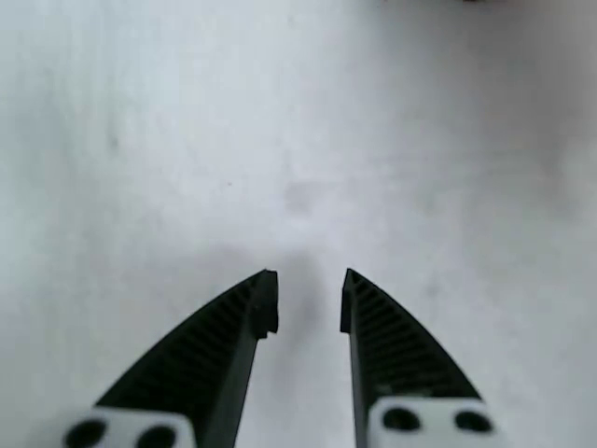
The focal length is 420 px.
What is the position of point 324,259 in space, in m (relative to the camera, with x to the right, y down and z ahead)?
(0.009, 0.012, 0.145)

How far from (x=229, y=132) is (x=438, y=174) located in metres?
0.076

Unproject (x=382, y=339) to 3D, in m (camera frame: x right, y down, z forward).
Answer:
(0.020, 0.027, 0.099)

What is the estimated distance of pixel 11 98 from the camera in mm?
166

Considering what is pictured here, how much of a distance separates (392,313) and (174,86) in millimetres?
115

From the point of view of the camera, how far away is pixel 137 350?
0.149m

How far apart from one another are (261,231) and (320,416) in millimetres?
65

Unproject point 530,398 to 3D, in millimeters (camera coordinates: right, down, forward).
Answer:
(73, 55, 133)

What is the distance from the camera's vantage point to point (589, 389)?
0.132m

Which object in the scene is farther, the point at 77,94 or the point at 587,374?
the point at 77,94

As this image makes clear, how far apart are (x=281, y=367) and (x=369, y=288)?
0.047m

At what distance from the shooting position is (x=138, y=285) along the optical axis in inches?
5.96

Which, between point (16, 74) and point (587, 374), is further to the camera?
point (16, 74)

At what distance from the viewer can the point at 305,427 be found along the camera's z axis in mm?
140

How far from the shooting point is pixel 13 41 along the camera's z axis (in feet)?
0.556

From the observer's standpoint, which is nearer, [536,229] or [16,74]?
[536,229]

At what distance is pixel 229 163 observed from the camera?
0.503 feet

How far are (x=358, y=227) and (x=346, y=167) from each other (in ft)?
0.071

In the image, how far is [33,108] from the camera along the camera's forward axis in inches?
6.49

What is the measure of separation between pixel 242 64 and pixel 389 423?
0.429 feet

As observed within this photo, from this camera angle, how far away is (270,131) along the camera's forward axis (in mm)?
153
